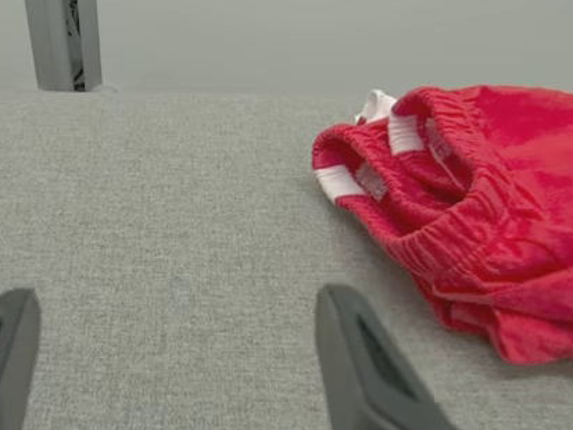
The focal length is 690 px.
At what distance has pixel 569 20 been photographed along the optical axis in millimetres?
698

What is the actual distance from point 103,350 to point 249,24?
1.659 feet

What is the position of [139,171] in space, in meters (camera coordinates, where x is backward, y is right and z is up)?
(-0.298, -0.065, 0.019)

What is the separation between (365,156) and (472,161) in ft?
0.16

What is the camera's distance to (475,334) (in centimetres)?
23.6

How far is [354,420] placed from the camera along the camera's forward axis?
0.292 feet

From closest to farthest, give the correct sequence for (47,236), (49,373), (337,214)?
(49,373)
(47,236)
(337,214)

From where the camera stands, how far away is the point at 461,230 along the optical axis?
20.7cm

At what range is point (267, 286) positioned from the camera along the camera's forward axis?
24.2 centimetres

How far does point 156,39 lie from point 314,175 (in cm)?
40.7

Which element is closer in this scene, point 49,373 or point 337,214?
point 49,373

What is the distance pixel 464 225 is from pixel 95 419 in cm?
11.6

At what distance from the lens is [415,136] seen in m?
0.29

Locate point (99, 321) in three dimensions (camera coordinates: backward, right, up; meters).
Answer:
(-0.217, -0.060, -0.034)

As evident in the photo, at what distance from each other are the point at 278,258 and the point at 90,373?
0.08m

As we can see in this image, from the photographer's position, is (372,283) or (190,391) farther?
(372,283)

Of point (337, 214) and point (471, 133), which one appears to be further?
point (337, 214)

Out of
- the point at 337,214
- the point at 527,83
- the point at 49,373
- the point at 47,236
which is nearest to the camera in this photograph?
the point at 49,373

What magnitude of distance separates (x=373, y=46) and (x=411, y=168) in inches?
17.44

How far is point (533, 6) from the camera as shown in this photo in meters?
0.69

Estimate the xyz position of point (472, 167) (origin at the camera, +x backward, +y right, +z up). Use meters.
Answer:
(-0.226, 0.056, 0.015)

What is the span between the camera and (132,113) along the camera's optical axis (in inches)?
13.83

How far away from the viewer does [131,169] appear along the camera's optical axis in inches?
11.72
